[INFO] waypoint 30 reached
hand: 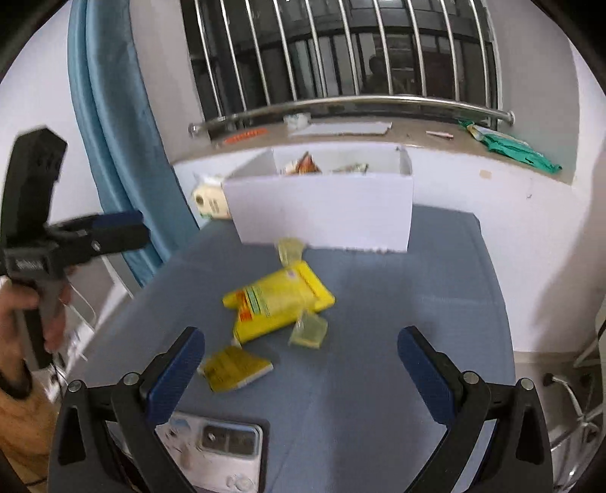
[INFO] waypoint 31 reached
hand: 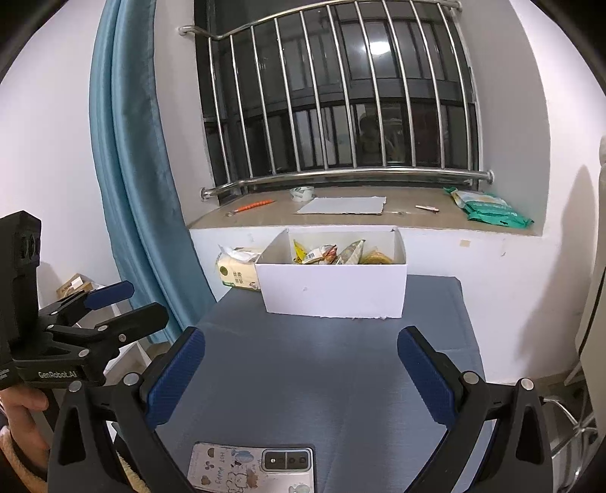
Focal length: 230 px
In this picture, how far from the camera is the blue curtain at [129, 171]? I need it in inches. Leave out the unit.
21
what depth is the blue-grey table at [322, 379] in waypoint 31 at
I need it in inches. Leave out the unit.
13
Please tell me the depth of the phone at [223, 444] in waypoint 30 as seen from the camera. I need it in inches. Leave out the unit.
6
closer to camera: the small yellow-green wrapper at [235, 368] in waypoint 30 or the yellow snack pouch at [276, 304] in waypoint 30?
small yellow-green wrapper
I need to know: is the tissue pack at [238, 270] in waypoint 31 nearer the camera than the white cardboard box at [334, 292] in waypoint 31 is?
nope
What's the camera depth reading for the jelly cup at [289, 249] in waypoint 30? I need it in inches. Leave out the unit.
13
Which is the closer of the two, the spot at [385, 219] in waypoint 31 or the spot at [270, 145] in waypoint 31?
spot at [385, 219] in waypoint 31
